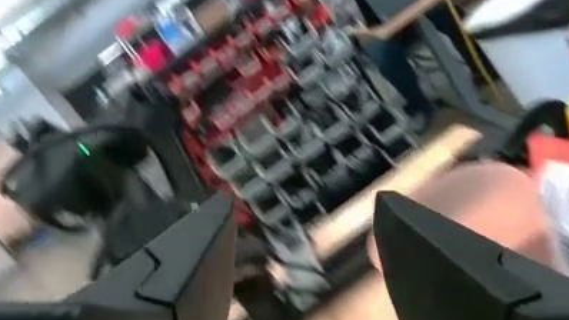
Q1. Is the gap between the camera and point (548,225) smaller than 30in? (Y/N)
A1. Y.

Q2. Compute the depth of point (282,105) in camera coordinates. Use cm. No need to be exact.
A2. Approx. 218cm.

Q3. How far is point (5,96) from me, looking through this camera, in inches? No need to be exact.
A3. Approx. 167in.

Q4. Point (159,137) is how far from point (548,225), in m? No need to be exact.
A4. Approx. 0.48m.

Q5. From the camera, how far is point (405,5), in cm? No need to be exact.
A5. Approx. 205cm.

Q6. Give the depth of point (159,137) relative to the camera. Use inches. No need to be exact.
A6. Approx. 26in.

